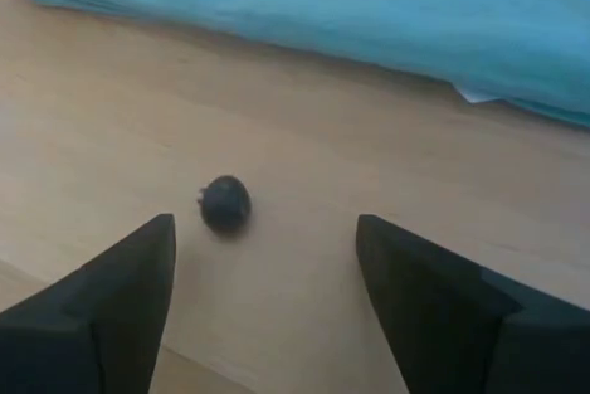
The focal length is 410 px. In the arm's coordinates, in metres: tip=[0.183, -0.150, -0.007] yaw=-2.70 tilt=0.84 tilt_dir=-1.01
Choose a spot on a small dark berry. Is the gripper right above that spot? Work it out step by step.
Small dark berry: pixel (227, 203)
Going straight down, the gripper lands at: (278, 247)
Gap right in the image ≈ -0.014 m
Gap up in the image ≈ 0.011 m
Image right, in the arm's axes = (cos(yaw), sin(yaw)) = (cos(-2.70), sin(-2.70)) = (-0.904, -0.427)
Image up, in the arm's axes = (-sin(yaw), cos(yaw)) = (0.427, -0.904)
Move = gap right × image right + gap up × image up = -0.014 × (-0.904, -0.427) + 0.011 × (0.427, -0.904) = (0.017, -0.004) m
Goal = tip + move = (0.183, -0.150) + (0.017, -0.004) = (0.200, -0.154) m
Distance to move = √(0.017² + (-0.004)²) = 0.017 m
Lined up (within 0.02 m)? 0.017 < 0.02, so yes
